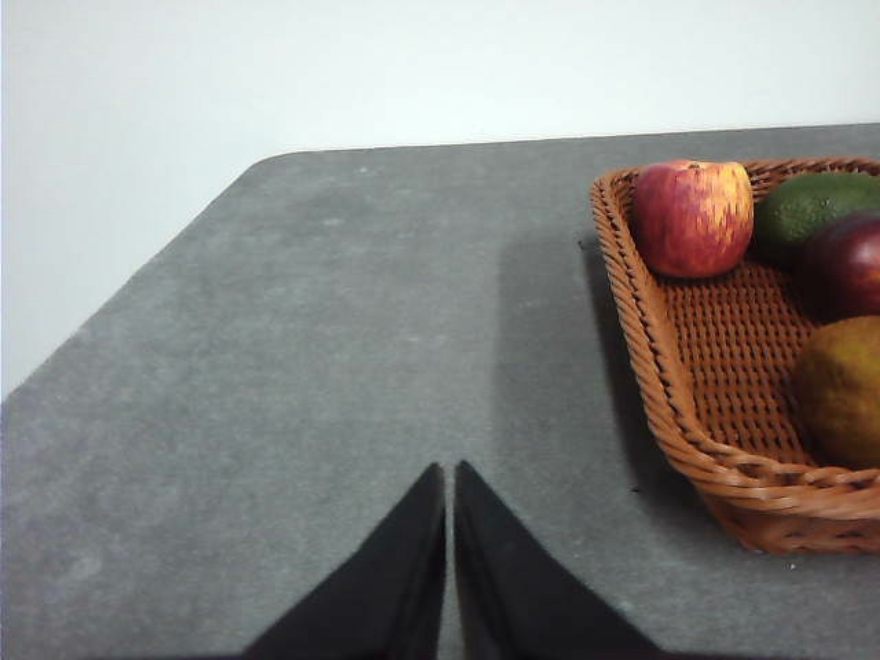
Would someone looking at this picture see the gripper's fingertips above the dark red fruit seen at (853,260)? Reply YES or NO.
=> NO.
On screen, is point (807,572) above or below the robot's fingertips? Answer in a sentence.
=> In the photo, point (807,572) is below the robot's fingertips.
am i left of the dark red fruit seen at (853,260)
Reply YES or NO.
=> YES
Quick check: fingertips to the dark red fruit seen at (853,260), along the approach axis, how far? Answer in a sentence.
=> In the gripper's forward direction, the gap from the tips to the dark red fruit seen at (853,260) measures 0.199m.
